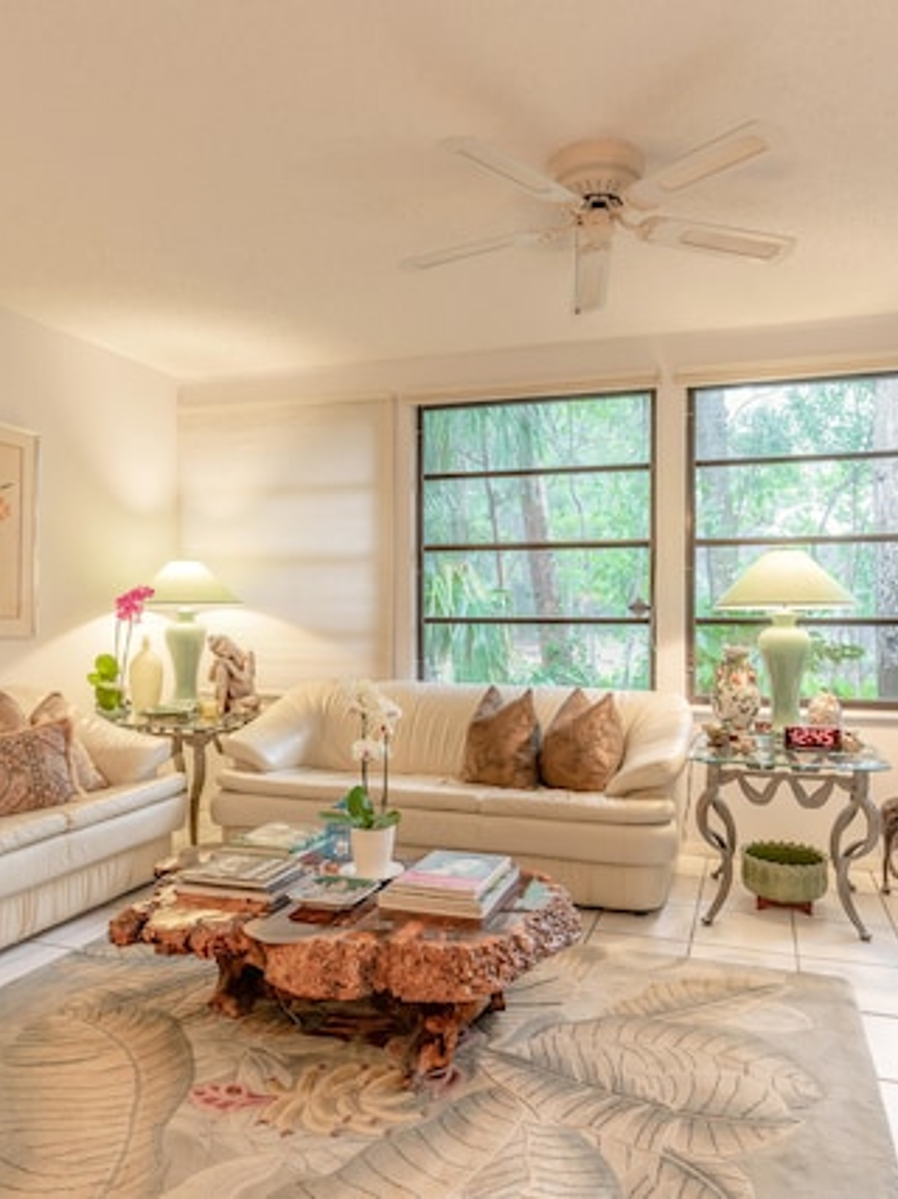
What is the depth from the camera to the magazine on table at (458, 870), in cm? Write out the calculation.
Edge pixels: (390, 887), (512, 864)
Real size across the view ≈ 34.8 cm
Size in the image = sqrt((512 - 390)^2 + (887 - 864)^2) = 124 px
Focal length ≈ 820 px
Depth = focal length * real size / size in the image = 820 * 34.8 / 124 = 230.1 cm
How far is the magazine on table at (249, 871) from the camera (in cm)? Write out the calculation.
Edge pixels: (186, 867), (301, 877)
Real size across the view ≈ 33.9 cm
Size in the image = sqrt((301 - 186)^2 + (877 - 867)^2) = 115 px
Depth = focal length * real size / size in the image = 820 * 33.9 / 115 = 241.7 cm
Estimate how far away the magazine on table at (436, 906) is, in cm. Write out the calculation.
Edge pixels: (377, 901), (517, 890)
Real size across the view ≈ 37.4 cm
Size in the image = sqrt((517 - 377)^2 + (901 - 890)^2) = 140 px
Depth = focal length * real size / size in the image = 820 * 37.4 / 140 = 219.1 cm
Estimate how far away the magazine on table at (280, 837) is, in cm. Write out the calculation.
Edge pixels: (223, 840), (337, 845)
Real size across the view ≈ 36.4 cm
Size in the image = sqrt((337 - 223)^2 + (845 - 840)^2) = 114 px
Depth = focal length * real size / size in the image = 820 * 36.4 / 114 = 261.8 cm
